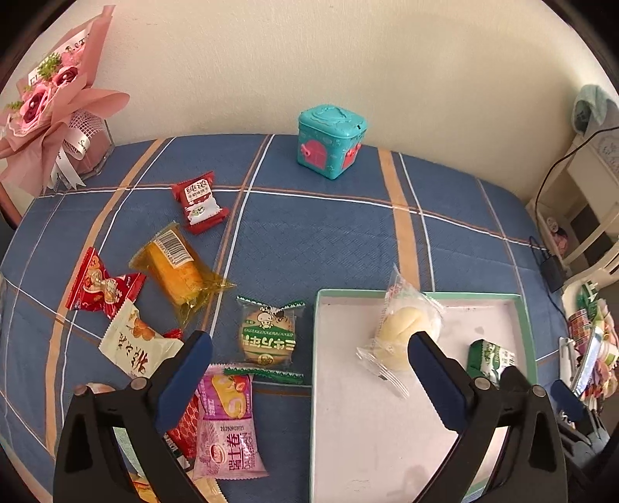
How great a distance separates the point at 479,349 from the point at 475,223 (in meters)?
0.22

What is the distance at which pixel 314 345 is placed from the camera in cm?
18.5

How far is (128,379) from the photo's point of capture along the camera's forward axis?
0.554ft

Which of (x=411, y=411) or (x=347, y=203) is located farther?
(x=347, y=203)

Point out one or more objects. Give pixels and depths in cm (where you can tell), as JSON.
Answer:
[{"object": "pink bouquet", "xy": [50, 104]}, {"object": "orange cake", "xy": [176, 268], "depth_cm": 19.6}, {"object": "teal toy box", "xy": [331, 141], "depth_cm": 27.1}, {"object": "red packet", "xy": [199, 201], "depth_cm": 25.4}, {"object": "green cookie pack", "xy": [267, 336], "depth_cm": 19.5}, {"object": "green biscuit pack", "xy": [489, 357], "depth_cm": 18.8}]

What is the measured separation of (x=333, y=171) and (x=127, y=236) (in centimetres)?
29.9

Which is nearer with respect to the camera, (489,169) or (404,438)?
(404,438)

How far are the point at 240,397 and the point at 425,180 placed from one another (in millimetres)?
410

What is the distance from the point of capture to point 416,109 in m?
0.34

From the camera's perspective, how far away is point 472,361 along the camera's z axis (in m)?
0.20

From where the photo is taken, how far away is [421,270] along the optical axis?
0.869ft

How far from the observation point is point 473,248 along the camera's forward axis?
0.964ft

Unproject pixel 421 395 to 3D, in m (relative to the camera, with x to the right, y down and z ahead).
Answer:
(0.113, 0.130, 0.193)

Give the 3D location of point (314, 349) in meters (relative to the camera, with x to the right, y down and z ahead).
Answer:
(0.005, 0.068, 0.184)

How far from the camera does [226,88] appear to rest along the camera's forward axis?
0.33 m

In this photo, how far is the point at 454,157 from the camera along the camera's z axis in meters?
0.40

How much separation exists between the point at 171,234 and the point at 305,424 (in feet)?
0.73

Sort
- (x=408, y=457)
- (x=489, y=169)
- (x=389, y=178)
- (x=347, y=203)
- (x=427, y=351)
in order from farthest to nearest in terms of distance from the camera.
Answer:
(x=489, y=169) > (x=389, y=178) > (x=347, y=203) > (x=408, y=457) > (x=427, y=351)
